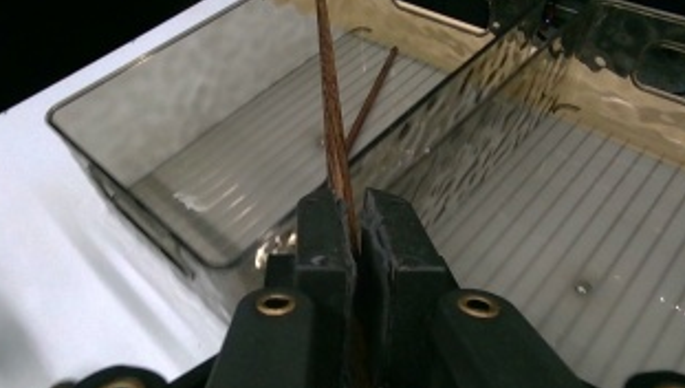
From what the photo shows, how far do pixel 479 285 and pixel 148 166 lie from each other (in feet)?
0.715

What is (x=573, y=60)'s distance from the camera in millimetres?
312

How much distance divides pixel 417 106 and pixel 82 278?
0.682 ft

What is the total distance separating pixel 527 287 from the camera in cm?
24.9

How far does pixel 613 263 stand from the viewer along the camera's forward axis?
25.5 centimetres

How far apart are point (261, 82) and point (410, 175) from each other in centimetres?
18.8

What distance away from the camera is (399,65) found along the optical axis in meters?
0.375

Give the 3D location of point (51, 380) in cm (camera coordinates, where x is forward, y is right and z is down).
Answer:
(22.6, -14.5, 9.3)

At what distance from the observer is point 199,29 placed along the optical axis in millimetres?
295

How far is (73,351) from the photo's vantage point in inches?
9.28

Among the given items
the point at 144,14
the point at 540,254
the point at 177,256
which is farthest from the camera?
the point at 144,14

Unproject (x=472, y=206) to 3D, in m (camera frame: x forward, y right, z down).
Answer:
(0.283, 0.074, 0.007)

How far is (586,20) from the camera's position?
0.288m

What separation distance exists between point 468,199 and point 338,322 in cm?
22.5

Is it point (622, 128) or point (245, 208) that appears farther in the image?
point (622, 128)

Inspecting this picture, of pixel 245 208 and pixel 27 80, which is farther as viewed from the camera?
pixel 27 80

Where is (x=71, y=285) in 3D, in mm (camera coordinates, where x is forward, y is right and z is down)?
(261, -155, 52)

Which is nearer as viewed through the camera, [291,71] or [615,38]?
[615,38]

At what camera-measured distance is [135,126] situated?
0.290 m

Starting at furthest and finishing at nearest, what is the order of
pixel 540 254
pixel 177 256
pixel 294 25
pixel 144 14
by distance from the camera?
pixel 144 14
pixel 294 25
pixel 540 254
pixel 177 256

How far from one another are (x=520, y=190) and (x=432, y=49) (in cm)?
14.1

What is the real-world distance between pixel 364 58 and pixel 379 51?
0.015m

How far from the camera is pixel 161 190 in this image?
303 mm
